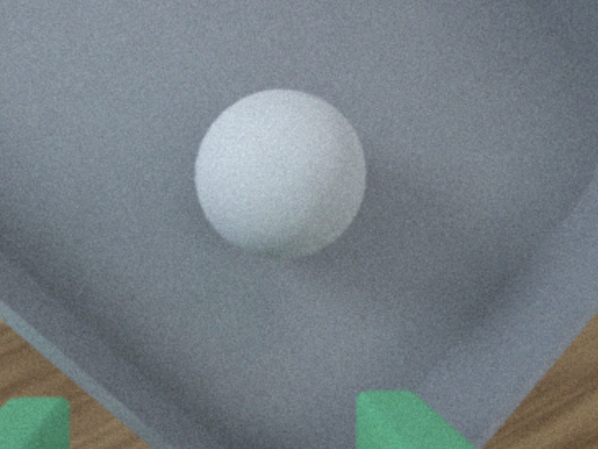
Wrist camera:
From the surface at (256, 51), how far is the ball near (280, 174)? That's roughly 2.2 inches.
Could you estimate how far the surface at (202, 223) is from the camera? It's roughly 5.9 inches from the lens.
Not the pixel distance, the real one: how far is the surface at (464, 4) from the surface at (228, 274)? Estimated: 4.4 inches.
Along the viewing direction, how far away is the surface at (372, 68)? Maybe 6.4 inches.
